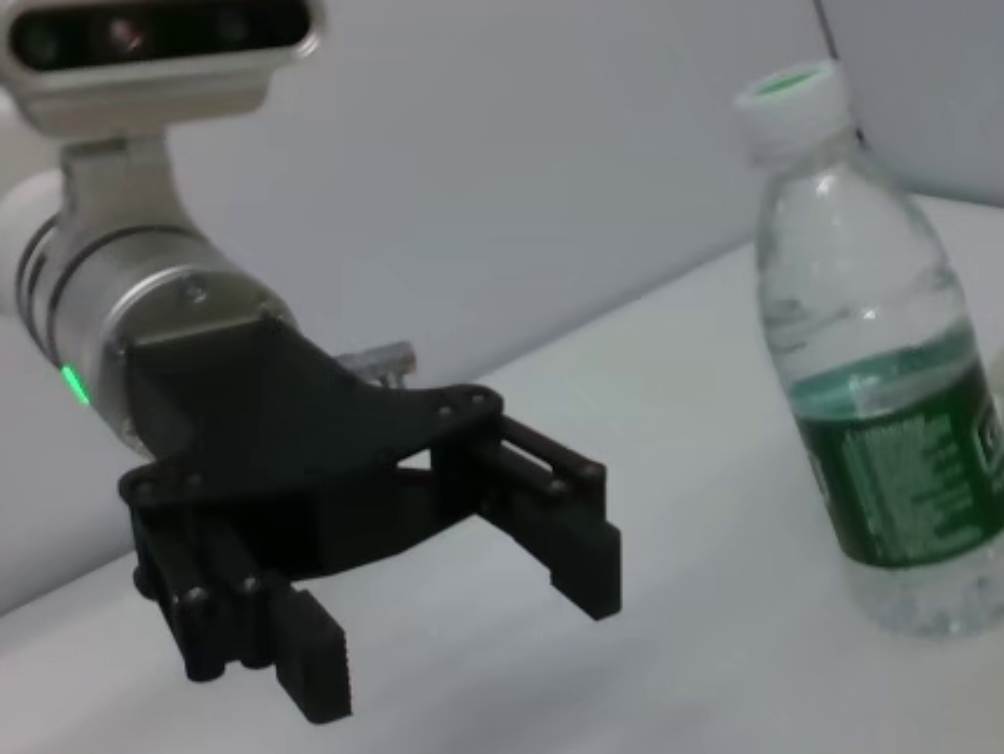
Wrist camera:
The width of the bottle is 5.7 cm.
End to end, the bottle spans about 18.1 cm.
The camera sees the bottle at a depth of 40.9 cm.
